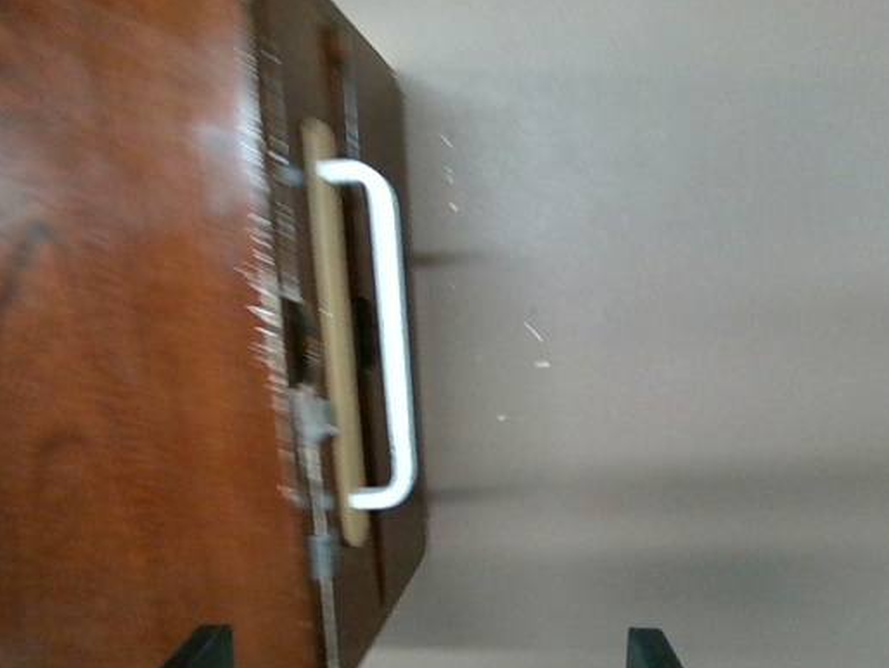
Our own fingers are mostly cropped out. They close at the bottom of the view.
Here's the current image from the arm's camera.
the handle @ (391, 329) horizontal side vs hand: Left.
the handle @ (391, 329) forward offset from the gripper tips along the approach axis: 6 inches.
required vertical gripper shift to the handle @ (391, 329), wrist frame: Up 3 inches.
